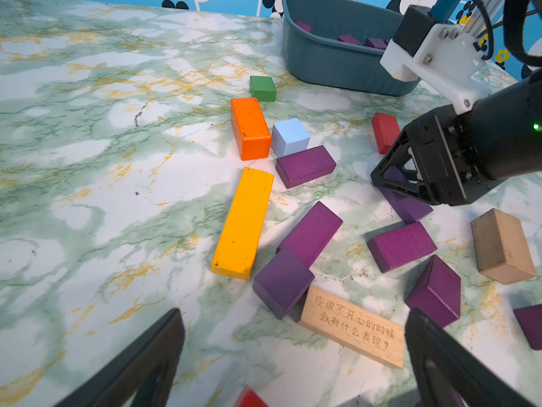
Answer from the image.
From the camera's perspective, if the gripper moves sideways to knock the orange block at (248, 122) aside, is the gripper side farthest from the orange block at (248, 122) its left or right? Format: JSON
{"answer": "right"}
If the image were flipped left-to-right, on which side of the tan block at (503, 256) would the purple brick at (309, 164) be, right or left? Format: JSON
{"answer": "right"}
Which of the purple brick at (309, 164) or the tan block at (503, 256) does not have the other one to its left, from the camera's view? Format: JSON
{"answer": "the purple brick"}
